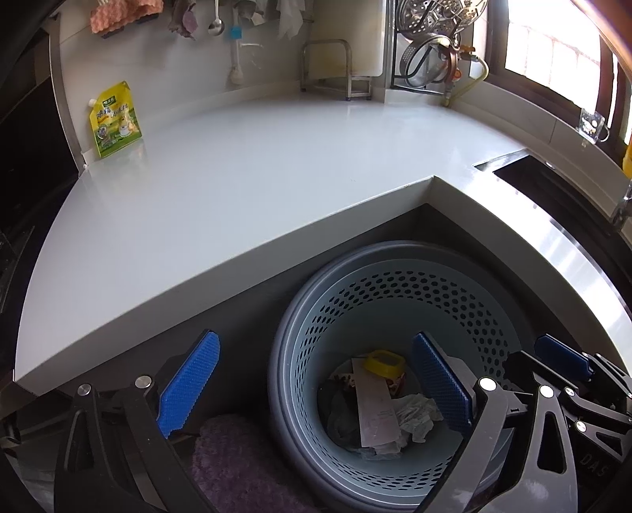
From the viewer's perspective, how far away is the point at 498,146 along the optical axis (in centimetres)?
35.3

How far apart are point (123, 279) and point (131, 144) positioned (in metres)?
0.50

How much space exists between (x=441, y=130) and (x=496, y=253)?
29.5 cm

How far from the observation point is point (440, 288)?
27.3cm

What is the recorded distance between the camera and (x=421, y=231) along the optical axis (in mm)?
285

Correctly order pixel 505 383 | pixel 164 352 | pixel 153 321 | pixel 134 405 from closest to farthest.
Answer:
pixel 134 405 < pixel 153 321 < pixel 164 352 < pixel 505 383

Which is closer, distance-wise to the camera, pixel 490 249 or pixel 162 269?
pixel 162 269

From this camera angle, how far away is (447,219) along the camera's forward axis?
24.1 centimetres

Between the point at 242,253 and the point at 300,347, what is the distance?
0.11 meters

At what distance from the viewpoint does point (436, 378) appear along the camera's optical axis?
0.08 meters

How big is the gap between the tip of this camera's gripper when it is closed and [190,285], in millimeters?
84

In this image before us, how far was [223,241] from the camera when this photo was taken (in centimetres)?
16.0

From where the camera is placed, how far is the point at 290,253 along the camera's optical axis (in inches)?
7.06

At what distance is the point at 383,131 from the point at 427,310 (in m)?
0.27

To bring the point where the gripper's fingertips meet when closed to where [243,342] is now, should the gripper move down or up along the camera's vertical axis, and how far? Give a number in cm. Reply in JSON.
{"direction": "down", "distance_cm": 4.4}

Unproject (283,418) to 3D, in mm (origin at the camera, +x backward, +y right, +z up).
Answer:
(-144, -23, -108)

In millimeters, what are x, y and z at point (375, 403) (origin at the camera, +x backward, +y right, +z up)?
(-314, 90, -211)

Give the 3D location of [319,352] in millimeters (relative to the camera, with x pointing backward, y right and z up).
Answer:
(-293, 5, -112)

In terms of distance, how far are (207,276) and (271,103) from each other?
51.8cm

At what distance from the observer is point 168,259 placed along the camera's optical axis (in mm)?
149

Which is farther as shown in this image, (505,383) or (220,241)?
(505,383)

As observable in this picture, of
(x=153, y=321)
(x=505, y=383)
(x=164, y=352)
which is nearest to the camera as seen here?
(x=153, y=321)

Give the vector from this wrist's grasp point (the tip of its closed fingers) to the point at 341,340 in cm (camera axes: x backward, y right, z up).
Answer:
(-20.9, 3.7, -7.7)

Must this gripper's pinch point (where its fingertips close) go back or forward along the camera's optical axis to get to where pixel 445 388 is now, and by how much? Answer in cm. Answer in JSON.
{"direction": "back", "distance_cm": 5.6}

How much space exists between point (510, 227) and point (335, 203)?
0.17m

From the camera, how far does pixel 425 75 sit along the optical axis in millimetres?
477

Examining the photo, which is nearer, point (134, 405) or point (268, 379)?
point (134, 405)
